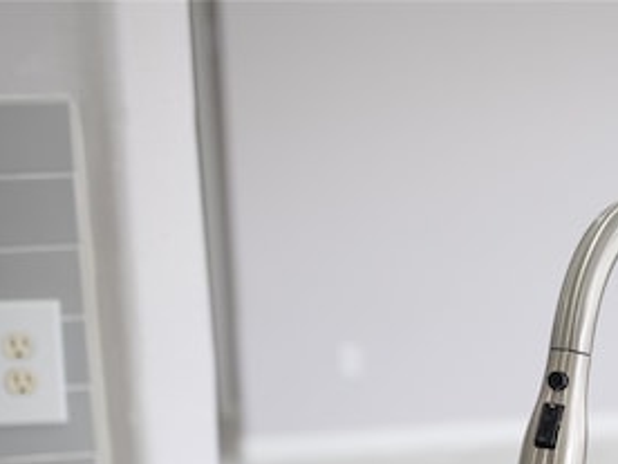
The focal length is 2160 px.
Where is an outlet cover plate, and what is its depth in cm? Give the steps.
Pixel: (21, 362)
Endpoints: (14, 301), (27, 424)
Size in pixels = √((27 - 14)² + (424 - 301)²) = 124 px
True size ≈ 12.1 cm
Distance from the camera = focal length × true size / size in pixels = 2160 × 12.1 / 124 = 210.8 cm
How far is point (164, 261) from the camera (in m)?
2.136
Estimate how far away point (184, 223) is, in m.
2.150
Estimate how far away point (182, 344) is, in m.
2.171
